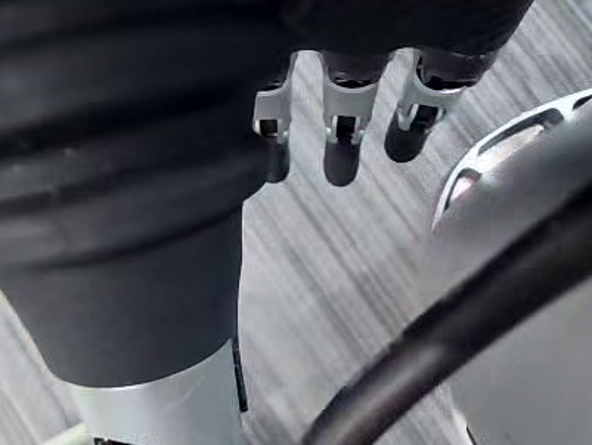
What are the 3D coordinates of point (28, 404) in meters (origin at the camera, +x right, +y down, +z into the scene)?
(-0.492, 0.332, 0.750)

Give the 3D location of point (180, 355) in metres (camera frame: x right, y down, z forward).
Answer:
(-0.014, 0.016, 0.053)

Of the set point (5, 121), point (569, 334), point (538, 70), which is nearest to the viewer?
point (5, 121)

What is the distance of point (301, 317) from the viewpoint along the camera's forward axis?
0.622m

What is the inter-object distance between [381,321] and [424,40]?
550 millimetres

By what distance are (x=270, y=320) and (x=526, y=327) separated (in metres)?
0.560

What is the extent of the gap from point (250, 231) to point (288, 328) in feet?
0.505

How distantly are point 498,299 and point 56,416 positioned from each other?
869 millimetres

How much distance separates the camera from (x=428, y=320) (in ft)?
0.249

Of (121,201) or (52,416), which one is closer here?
(121,201)

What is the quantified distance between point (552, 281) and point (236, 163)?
4.9 cm

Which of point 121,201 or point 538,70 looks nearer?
point 121,201

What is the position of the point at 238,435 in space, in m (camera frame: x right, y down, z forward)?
(-0.009, 0.033, 0.065)

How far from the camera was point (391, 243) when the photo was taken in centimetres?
59.8

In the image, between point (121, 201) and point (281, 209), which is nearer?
point (121, 201)

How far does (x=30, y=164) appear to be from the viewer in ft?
0.137

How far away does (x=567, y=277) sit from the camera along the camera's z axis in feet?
0.215

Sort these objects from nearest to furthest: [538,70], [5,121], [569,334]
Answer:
[5,121] → [569,334] → [538,70]

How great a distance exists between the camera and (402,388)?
7.4 cm

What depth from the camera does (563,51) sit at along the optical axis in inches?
22.25

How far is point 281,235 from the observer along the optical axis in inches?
25.28

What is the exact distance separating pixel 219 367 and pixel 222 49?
38 millimetres

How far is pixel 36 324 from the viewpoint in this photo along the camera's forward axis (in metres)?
0.051
